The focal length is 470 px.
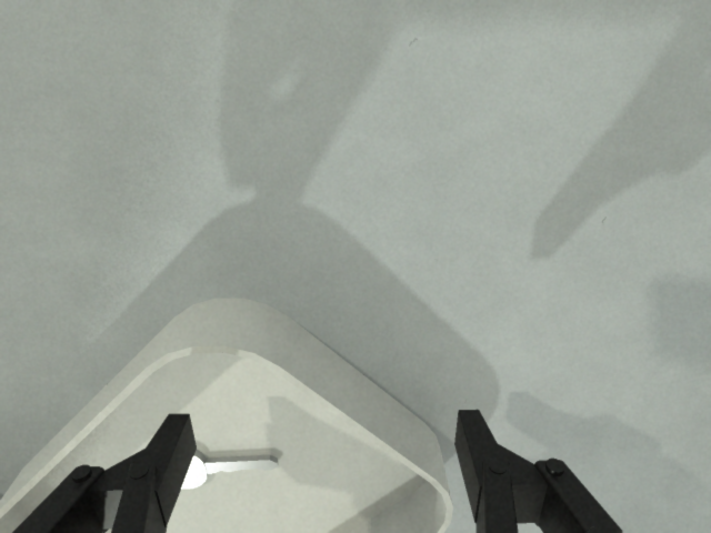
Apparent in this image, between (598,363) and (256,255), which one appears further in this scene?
(598,363)

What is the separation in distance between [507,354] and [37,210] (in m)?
0.17

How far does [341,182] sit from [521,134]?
5.6cm

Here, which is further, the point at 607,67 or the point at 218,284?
the point at 218,284

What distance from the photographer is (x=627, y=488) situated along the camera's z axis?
0.22m

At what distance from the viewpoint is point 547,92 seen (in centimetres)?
13.8

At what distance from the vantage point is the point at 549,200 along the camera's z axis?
0.503 ft

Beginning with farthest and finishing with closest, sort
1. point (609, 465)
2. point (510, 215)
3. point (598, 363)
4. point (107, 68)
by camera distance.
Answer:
point (609, 465), point (598, 363), point (510, 215), point (107, 68)

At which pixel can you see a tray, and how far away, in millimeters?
[257,421], 193 millimeters

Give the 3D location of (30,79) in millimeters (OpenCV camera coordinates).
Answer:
(-91, -52, 133)

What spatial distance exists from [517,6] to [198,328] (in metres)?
0.13

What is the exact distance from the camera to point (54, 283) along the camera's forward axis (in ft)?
0.54

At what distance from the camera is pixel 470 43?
131mm

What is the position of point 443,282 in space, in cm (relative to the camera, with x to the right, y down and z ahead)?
(3.1, 0.6, 16.7)

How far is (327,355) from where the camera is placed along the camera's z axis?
0.17 meters

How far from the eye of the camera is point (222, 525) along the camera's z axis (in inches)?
8.82

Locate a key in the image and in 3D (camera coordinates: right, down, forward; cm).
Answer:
(226, 465), at (-5.5, 8.4, 20.0)

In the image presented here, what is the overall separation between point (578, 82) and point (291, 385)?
141 millimetres

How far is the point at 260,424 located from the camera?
194 mm
